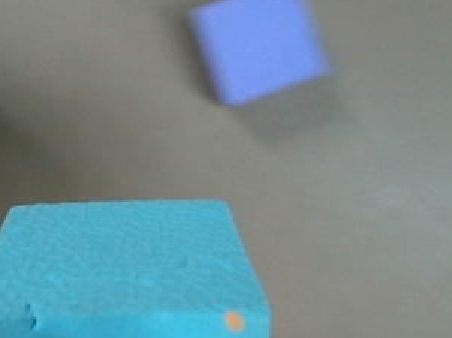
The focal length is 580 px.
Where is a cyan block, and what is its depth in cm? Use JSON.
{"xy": [113, 320], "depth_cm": 10.8}
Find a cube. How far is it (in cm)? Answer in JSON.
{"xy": [259, 41], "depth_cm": 33.8}
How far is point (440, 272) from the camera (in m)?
0.40
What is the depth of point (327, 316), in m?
0.41
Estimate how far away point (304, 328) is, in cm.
41.0
